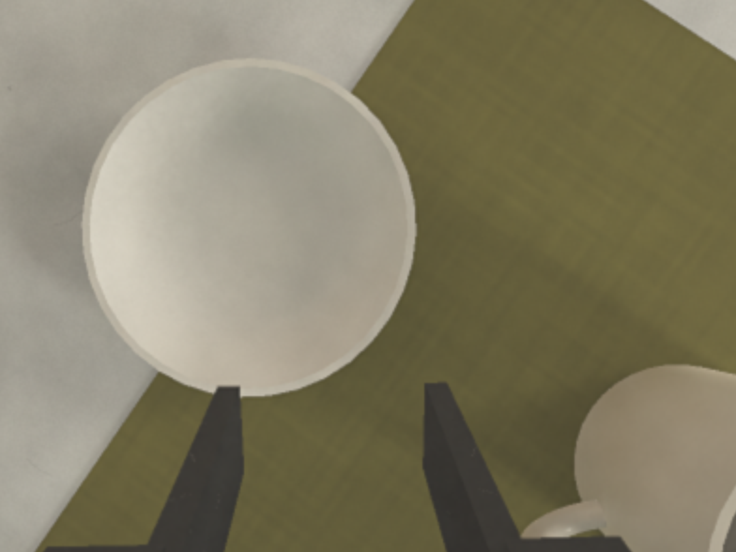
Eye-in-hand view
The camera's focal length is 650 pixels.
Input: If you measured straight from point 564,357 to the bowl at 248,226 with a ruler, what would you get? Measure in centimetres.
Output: 13.7cm
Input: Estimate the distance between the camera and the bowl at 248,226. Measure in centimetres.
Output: 26.5cm
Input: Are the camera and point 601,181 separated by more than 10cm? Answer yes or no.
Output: yes
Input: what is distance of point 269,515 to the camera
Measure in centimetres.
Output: 26.5cm
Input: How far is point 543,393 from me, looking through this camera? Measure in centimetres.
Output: 26.4cm
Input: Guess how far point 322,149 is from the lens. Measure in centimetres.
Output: 26.1cm
